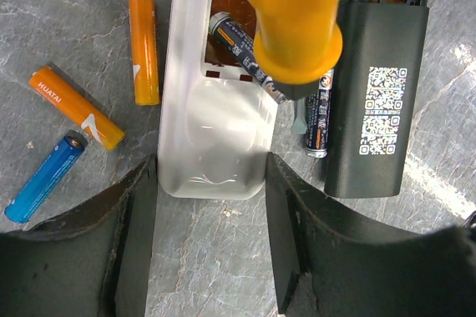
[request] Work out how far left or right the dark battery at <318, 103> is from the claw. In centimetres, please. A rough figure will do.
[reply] 5 cm right or so.
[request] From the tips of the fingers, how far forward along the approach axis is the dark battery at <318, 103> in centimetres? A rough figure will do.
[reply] 2 cm along the approach axis.
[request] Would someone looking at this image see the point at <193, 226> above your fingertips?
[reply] No.
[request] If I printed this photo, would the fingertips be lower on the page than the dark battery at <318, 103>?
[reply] Yes.
